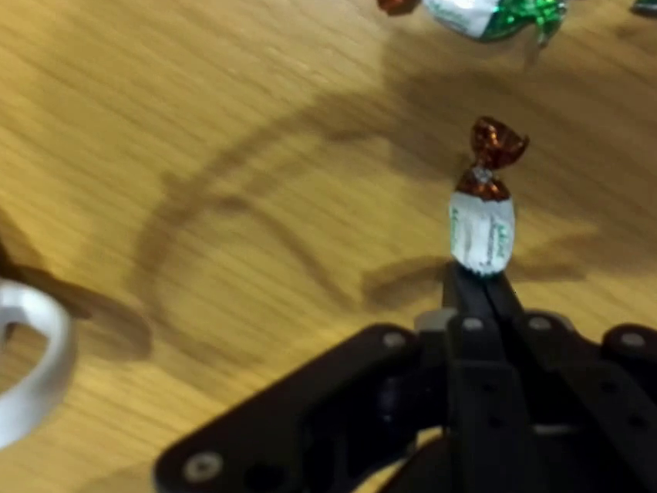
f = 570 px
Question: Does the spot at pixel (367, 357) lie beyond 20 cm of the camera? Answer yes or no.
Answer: No

